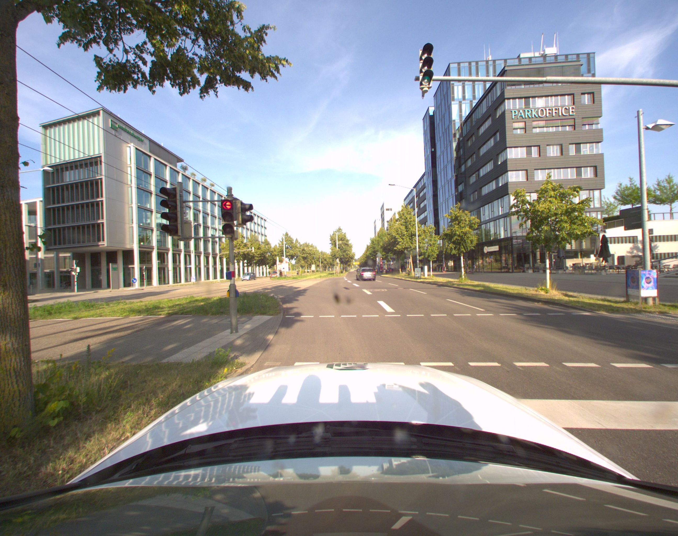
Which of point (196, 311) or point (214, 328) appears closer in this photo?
point (214, 328)

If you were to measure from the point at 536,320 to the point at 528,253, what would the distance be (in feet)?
141

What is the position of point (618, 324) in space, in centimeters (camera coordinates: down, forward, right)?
(141, 629, 681)

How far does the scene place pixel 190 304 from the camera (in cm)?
1114

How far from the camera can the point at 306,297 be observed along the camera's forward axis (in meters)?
13.1

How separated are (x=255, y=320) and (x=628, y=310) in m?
11.3

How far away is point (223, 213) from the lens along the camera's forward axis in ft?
21.1

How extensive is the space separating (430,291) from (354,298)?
5.77 meters

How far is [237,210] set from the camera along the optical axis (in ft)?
20.1

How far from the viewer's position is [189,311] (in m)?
8.85

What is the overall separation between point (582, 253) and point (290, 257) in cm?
5036

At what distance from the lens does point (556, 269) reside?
28723 millimetres

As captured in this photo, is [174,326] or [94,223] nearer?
[174,326]

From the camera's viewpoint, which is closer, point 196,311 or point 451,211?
point 196,311

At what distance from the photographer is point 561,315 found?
295 inches

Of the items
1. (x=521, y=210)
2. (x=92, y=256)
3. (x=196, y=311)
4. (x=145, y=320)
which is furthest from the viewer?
(x=92, y=256)

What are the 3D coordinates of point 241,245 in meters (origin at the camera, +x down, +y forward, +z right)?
(-4.66, 57.87, -23.27)

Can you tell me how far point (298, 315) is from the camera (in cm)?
825

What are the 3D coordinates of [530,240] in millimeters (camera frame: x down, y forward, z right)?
(-1266, 12350, 9114)

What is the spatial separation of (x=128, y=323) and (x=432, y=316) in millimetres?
8976

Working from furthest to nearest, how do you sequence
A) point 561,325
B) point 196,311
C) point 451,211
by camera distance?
point 451,211 > point 196,311 > point 561,325

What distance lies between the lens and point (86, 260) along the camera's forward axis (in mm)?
46912

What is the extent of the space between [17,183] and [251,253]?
200ft
